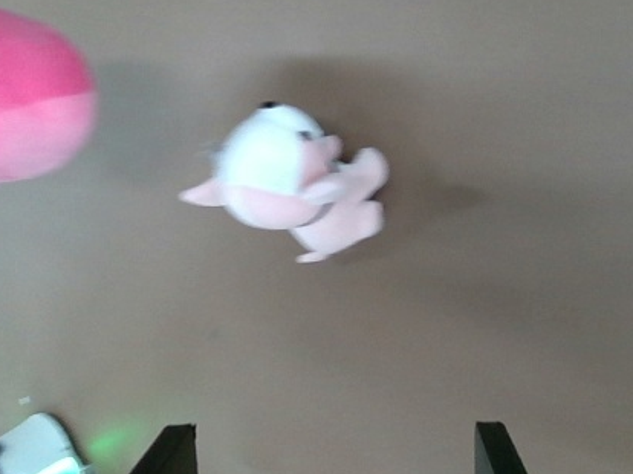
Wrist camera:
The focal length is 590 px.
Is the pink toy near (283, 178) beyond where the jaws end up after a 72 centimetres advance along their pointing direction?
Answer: no
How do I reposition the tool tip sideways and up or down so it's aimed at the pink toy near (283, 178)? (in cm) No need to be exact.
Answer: left by 6 centimetres and up by 6 centimetres
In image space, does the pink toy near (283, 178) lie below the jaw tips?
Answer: no
